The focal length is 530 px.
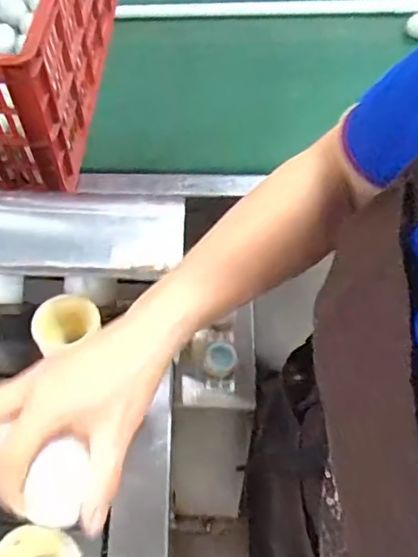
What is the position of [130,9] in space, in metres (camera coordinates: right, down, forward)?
(-0.145, -0.488, 0.926)

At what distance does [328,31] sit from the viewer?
0.92 metres

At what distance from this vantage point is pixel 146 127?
79.9 centimetres

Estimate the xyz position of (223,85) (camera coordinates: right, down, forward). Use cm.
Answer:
(2.2, -33.0, 89.4)

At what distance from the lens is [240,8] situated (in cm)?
93.3

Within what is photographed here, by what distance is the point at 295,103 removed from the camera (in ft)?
2.94

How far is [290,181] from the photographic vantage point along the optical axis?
1.322 feet

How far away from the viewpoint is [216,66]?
2.972 ft

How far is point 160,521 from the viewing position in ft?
1.52

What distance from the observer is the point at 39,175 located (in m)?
0.68

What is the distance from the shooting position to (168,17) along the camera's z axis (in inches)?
37.17

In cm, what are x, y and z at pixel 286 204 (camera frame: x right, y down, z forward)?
(5.5, -5.5, 39.4)
